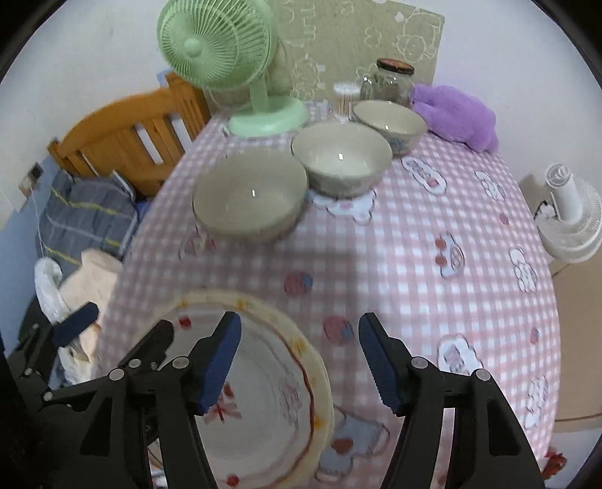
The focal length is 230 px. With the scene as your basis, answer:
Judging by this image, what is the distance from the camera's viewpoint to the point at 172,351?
18.5cm

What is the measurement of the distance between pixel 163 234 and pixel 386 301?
0.311 m

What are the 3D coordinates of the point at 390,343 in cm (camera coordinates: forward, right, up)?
(8.6, 3.8, -3.5)

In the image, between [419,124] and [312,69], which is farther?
[312,69]

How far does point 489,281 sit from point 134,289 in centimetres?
48.3

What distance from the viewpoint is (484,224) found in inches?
10.78

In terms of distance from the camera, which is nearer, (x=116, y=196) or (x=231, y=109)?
(x=231, y=109)

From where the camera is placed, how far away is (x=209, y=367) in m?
0.074

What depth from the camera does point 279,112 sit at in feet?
1.307

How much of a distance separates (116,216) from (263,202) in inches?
28.50

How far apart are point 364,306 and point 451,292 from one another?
11.4cm

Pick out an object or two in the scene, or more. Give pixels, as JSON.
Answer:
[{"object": "white fan", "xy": [568, 218]}]

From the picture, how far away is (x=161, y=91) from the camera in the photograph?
0.407 metres

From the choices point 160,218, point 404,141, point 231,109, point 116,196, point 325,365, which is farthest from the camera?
point 116,196

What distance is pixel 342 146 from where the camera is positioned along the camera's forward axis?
0.296 meters

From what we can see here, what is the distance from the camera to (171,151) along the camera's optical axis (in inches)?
24.03

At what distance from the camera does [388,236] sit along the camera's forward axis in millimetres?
273

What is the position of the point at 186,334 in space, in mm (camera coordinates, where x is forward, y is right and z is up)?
(189, -105, -72)
